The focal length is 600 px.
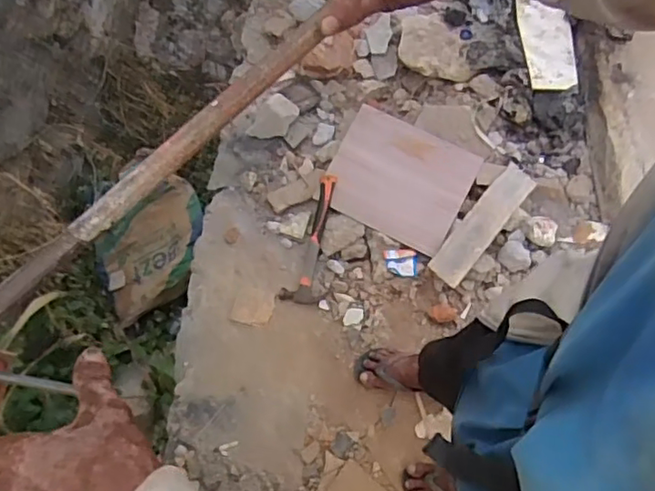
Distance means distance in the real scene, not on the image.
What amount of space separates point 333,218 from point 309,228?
6.8 centimetres

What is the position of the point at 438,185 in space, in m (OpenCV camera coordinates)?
(0.283, -0.152, 1.523)

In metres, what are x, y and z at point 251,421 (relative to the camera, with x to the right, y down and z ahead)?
(-0.177, 0.407, 1.384)

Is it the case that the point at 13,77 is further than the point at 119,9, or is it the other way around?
the point at 119,9

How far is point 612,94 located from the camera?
1.495 m

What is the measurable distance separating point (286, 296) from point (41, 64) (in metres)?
1.030

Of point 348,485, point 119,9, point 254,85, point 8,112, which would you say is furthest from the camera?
point 119,9

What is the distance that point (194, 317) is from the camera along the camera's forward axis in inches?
59.46

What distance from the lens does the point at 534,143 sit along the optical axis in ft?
5.123

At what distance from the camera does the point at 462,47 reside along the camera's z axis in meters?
1.590

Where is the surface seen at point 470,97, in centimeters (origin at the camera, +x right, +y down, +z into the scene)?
(37.8, -39.2, 158.0)

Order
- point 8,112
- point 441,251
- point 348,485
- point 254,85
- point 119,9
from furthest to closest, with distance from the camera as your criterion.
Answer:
point 119,9 → point 8,112 → point 441,251 → point 348,485 → point 254,85

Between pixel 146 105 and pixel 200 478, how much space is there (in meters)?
1.311

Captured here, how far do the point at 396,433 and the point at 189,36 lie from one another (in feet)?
5.715

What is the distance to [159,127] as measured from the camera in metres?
2.087

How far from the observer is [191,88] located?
2209mm

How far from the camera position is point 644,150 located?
56.41 inches

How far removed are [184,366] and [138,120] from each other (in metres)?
0.995

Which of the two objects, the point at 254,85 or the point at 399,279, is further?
the point at 399,279

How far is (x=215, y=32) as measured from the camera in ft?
7.716

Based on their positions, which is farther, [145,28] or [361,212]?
[145,28]

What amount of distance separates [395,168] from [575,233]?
1.578ft

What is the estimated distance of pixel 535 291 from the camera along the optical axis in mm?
603
